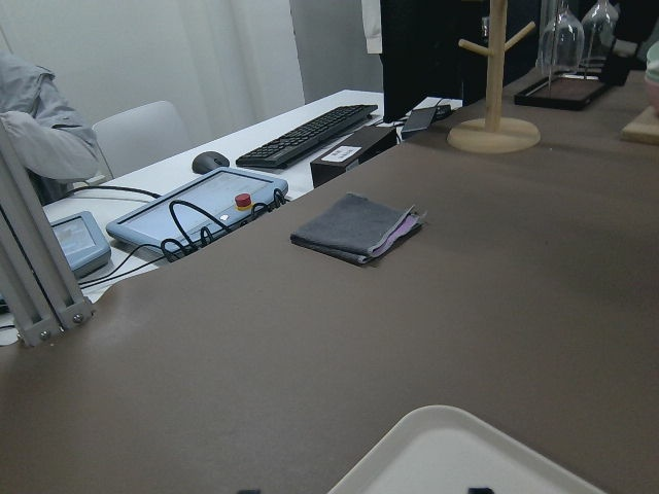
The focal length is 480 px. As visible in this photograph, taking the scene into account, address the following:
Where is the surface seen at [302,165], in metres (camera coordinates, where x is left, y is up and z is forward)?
(0.065, 0.197, 1.112)

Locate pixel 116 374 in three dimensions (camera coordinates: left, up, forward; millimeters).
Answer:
(191, -111, 429)

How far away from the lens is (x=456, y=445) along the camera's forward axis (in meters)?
0.327

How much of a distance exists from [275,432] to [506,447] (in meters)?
0.162

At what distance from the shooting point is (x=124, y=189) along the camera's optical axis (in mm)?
1087

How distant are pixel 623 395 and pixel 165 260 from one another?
662 mm

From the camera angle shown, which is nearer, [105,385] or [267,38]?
[105,385]

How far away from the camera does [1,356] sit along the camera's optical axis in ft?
1.535

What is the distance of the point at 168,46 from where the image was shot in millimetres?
2496

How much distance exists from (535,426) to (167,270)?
1.399 feet

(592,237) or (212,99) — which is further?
(212,99)

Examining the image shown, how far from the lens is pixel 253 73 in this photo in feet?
8.162

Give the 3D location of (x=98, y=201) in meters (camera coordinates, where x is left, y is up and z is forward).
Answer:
(0.520, 0.109, 1.075)

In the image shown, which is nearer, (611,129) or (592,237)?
(592,237)

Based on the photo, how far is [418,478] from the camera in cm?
31.1

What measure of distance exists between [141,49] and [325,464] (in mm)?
2566

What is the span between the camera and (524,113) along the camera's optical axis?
0.914m

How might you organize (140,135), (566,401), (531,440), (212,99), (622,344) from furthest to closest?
(212,99) → (140,135) → (622,344) → (566,401) → (531,440)

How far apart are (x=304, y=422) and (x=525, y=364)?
0.181 meters

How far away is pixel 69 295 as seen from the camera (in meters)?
0.488

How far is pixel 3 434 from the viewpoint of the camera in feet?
1.258

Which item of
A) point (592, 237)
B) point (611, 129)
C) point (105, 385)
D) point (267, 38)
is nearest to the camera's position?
point (105, 385)

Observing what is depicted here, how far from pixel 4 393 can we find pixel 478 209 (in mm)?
546
